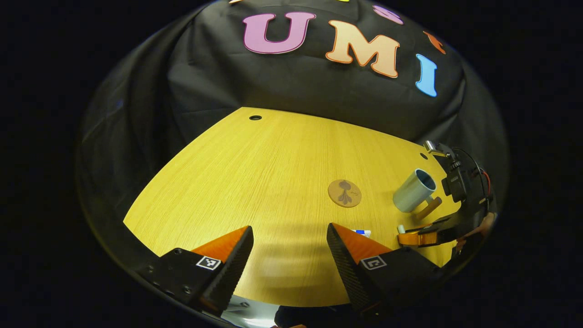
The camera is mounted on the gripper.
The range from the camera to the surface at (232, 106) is 61 cm.
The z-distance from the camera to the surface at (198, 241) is 18 cm.
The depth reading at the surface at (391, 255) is 6 cm.
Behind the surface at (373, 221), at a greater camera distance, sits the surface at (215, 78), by 23 cm.
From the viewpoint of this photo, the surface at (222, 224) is 22 cm away.
